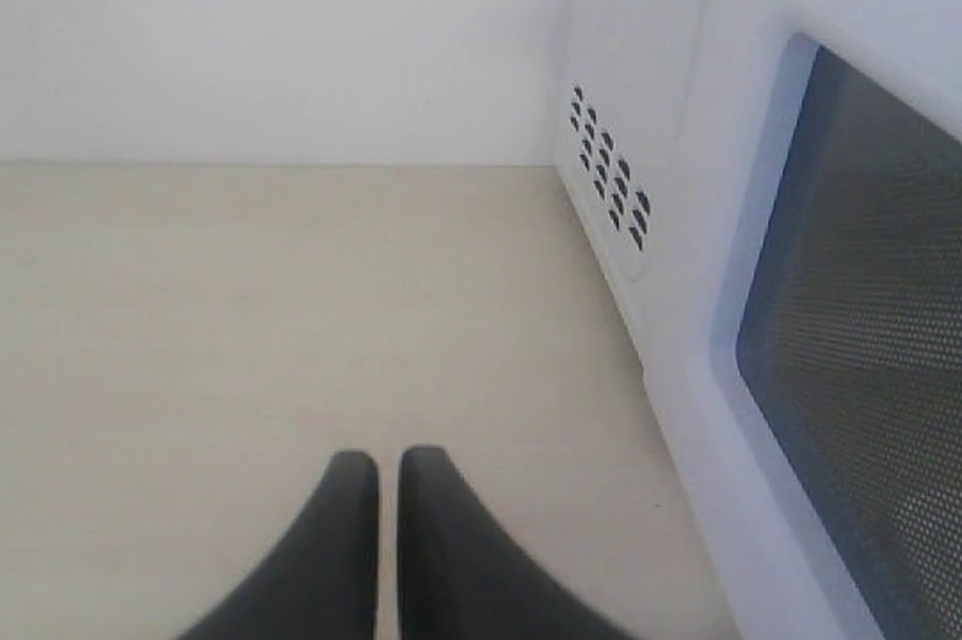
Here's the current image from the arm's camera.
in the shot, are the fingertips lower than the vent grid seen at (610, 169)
Yes.

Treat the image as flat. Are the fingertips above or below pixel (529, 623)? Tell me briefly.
The fingertips appear above pixel (529, 623) in the image.

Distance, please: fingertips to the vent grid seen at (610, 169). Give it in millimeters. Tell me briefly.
Close to 378 millimeters.

